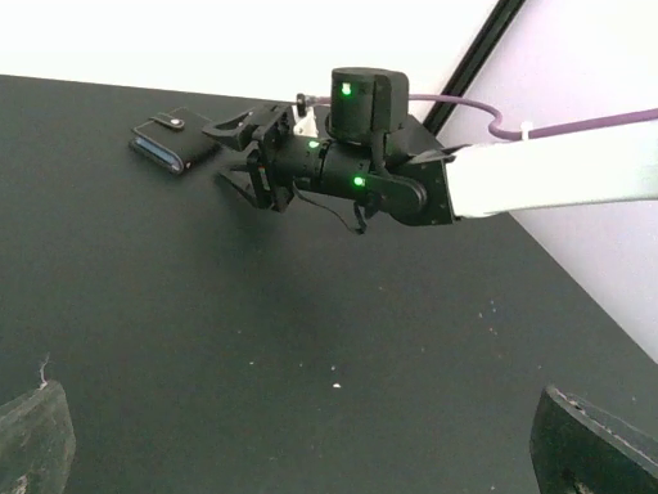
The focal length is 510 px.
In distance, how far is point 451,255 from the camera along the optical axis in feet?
2.24

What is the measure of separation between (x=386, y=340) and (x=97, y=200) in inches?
12.60

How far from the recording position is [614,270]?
80.8cm

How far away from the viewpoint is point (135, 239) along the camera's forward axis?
18.42 inches

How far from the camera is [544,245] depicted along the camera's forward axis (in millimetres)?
892

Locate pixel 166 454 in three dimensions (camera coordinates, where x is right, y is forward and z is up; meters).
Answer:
(-0.113, 0.342, -0.144)

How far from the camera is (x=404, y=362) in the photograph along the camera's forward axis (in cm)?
50.6

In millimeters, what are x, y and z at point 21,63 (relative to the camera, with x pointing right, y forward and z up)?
(-371, 581, 221)

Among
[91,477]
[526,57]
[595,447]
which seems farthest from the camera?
[526,57]

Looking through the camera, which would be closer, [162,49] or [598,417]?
[598,417]

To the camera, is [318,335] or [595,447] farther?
[318,335]

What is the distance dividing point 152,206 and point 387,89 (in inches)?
10.23

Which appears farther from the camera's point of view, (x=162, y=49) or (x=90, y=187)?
(x=162, y=49)

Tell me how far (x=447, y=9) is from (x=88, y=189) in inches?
26.44

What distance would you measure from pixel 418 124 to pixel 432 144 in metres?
0.07

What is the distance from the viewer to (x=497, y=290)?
670mm

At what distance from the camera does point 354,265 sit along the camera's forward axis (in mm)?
580

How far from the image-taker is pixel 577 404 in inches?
3.38

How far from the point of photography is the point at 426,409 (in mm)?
474

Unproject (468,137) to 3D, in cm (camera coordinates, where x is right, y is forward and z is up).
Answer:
(26.9, 99.4, 21.3)

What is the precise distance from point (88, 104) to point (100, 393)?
38.0cm

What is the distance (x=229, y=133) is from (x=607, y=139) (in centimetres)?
33.1

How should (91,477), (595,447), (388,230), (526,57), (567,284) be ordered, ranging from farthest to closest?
(526,57)
(567,284)
(388,230)
(91,477)
(595,447)
